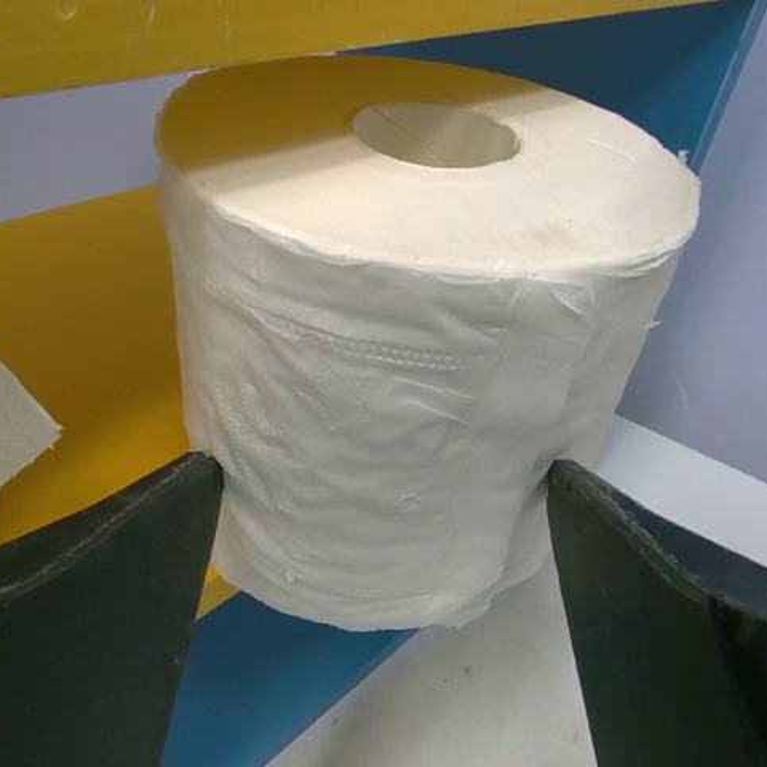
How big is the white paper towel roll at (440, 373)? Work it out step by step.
Physical size ≈ 13.2 cm
Opposite edges: (422, 62), (455, 622)
Size in pixels = √((455 - 422)² + (622 - 62)²) = 561 px
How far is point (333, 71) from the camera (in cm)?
16.1
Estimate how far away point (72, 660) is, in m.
0.086
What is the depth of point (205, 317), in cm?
12.0
